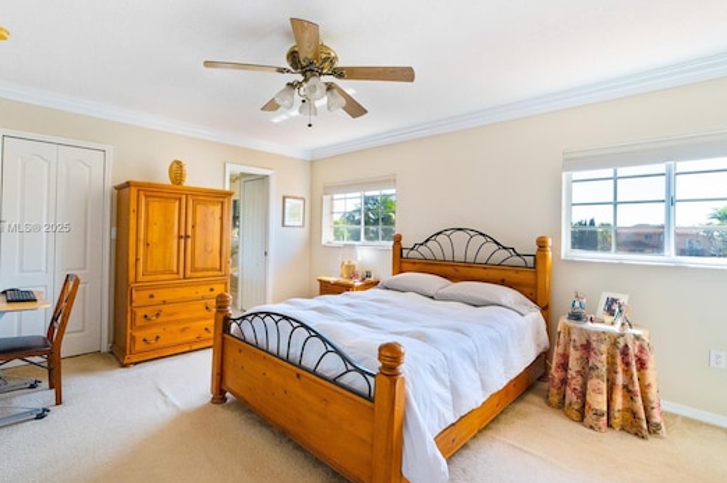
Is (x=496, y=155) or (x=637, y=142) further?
(x=496, y=155)

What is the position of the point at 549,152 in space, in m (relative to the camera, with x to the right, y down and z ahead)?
(1.63, -0.80, 3.28)

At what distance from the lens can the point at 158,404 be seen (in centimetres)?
257

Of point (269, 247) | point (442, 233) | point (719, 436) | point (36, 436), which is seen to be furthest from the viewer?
point (269, 247)

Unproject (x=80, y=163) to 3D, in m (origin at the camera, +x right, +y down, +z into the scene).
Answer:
(-2.81, -0.77, 3.31)

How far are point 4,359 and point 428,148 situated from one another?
4.05 meters

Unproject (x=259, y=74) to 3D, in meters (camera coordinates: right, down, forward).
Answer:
(-0.81, -1.30, 2.68)

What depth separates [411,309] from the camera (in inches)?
113

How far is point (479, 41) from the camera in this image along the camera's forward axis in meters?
2.29

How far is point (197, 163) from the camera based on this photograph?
4.14 meters

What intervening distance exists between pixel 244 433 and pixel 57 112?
3364mm

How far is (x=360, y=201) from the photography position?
491cm

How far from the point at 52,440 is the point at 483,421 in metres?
2.62

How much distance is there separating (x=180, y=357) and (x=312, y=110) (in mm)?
2782

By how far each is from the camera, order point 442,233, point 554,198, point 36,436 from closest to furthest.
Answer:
point 36,436
point 554,198
point 442,233

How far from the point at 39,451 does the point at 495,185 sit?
12.9 ft

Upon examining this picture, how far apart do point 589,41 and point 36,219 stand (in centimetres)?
463

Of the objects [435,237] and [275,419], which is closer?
[275,419]

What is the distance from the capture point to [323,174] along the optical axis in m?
5.26

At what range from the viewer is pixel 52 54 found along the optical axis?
92.2 inches

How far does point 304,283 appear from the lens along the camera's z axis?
5411 mm

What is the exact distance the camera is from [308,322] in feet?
7.65
